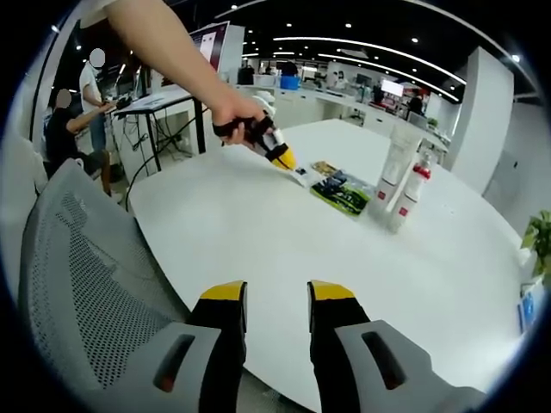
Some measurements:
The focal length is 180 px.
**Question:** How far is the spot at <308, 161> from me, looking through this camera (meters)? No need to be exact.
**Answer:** around 0.5 meters

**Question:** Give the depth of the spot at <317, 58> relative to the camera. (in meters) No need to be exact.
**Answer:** around 4.3 meters

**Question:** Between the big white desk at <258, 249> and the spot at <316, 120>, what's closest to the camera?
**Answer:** the big white desk at <258, 249>

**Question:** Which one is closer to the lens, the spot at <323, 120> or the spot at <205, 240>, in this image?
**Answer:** the spot at <205, 240>

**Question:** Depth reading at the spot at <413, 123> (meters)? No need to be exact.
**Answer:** around 2.7 meters

